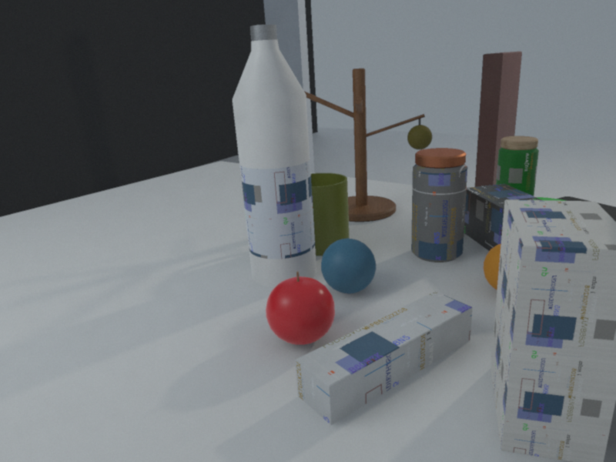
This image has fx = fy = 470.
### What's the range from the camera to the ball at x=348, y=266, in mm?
537 millimeters

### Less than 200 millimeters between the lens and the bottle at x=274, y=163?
No

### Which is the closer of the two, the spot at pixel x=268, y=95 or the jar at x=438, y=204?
The spot at pixel x=268, y=95

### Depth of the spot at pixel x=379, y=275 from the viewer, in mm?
617 millimeters

